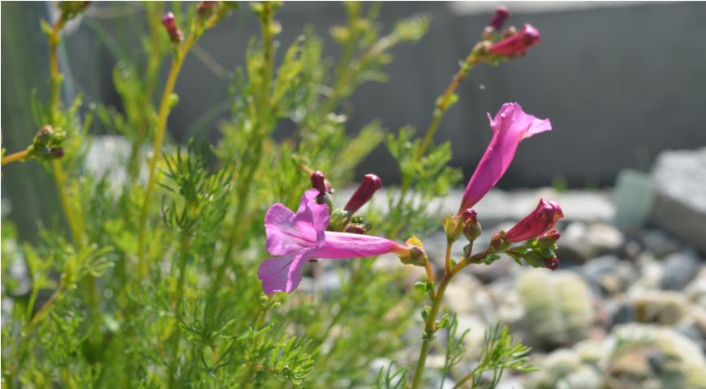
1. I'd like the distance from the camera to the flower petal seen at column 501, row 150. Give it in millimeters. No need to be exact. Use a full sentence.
The estimated depth of the flower petal seen at column 501, row 150 from the camera is 306 millimetres.
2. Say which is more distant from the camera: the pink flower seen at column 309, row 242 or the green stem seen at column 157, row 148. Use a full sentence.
As for the pink flower seen at column 309, row 242 and the green stem seen at column 157, row 148, the farther away is the green stem.
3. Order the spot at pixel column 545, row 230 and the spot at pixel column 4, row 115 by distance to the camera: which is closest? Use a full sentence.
Comparing how far the spot at pixel column 545, row 230 and the spot at pixel column 4, row 115 are from the camera, the nearer is the spot at pixel column 545, row 230.
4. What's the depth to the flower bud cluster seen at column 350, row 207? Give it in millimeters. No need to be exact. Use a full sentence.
From where the picture was taken, the flower bud cluster seen at column 350, row 207 is about 310 millimetres away.
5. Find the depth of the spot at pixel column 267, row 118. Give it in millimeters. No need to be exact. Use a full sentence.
From the look of it, the spot at pixel column 267, row 118 is 418 millimetres from the camera.
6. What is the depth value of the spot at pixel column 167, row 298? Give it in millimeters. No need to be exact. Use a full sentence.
Looking through the camera, the spot at pixel column 167, row 298 is about 375 millimetres away.
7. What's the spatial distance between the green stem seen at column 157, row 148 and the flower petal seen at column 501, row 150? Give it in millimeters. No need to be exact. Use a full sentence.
The actual distance between the green stem seen at column 157, row 148 and the flower petal seen at column 501, row 150 is close to 96 millimetres.
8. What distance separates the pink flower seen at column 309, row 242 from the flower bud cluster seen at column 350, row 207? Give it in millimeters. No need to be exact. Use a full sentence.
The straight-line distance between the pink flower seen at column 309, row 242 and the flower bud cluster seen at column 350, row 207 is 25 millimetres.
